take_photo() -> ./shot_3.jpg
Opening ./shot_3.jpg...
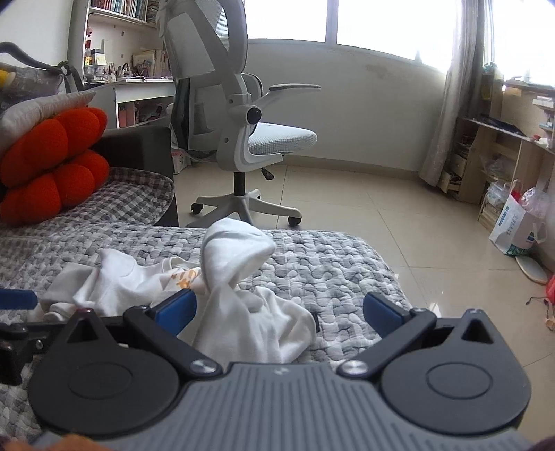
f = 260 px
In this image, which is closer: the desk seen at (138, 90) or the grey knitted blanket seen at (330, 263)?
grey knitted blanket
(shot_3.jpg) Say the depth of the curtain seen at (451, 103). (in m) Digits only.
1.597
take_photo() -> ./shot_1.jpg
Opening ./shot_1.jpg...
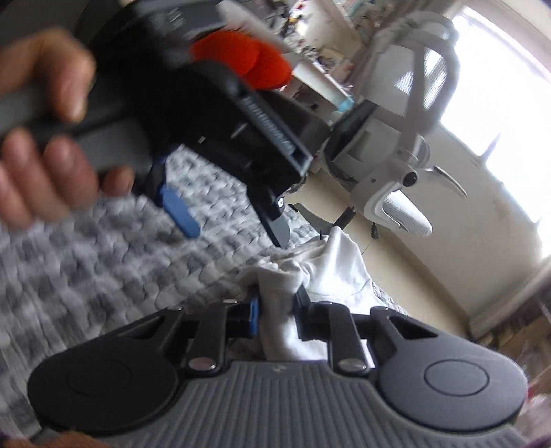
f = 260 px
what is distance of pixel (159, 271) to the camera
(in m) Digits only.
0.194
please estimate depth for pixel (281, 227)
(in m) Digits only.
0.169
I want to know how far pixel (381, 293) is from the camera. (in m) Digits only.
0.384
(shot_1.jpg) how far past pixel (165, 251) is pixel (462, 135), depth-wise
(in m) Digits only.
1.387
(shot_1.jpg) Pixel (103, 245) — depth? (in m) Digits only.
0.175
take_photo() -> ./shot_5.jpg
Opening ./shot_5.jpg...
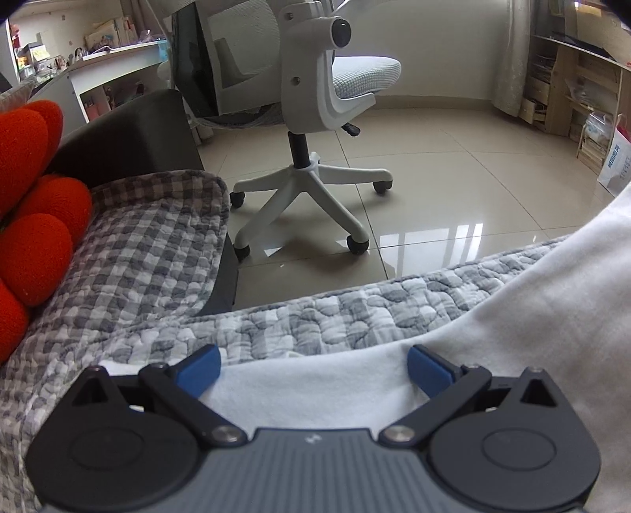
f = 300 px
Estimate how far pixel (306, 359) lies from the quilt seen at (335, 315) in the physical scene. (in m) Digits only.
0.055
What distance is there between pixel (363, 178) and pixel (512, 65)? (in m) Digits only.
1.568
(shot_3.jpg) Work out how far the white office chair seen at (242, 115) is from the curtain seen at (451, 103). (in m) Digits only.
1.917
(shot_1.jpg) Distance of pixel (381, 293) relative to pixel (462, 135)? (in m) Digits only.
2.024
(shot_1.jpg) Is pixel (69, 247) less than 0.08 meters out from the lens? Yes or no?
no
